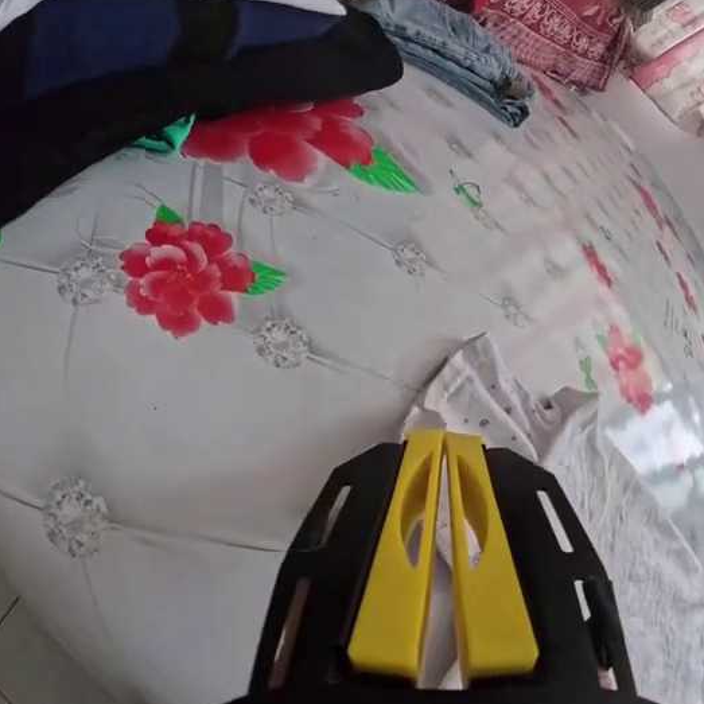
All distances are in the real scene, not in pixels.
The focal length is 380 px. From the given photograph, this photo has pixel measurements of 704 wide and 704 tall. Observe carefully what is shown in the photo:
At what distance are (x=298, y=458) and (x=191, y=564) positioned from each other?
0.268ft

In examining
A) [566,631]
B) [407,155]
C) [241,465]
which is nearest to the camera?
[566,631]

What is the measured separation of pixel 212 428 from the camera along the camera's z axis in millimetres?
198

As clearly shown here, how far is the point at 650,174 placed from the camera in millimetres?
1298

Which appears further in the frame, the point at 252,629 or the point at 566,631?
the point at 252,629

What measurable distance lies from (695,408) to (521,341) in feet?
2.001

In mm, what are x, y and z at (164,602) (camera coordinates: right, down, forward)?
(-97, 110, 147)

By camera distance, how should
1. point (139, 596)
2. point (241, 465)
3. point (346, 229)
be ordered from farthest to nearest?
point (346, 229) > point (241, 465) > point (139, 596)

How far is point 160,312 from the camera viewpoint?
0.700 ft

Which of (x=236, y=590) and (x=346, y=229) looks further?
(x=346, y=229)

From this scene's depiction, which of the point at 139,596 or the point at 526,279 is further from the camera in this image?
the point at 526,279

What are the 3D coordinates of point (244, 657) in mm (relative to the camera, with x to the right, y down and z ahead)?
(-64, 144, 147)

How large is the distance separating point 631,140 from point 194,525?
2.056 meters

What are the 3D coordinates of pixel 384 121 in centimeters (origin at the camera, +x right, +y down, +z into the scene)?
(2.3, -26.4, 40.2)

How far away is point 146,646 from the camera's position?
13.4 centimetres

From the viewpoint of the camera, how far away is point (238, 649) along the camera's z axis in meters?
0.148

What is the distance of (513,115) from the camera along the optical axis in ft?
1.934

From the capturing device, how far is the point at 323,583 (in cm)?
6.8

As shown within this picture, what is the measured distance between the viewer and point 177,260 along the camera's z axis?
233 millimetres

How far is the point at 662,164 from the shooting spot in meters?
1.252

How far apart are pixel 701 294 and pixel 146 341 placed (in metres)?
1.699

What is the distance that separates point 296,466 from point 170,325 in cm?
10.9

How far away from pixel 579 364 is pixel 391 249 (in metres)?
0.260
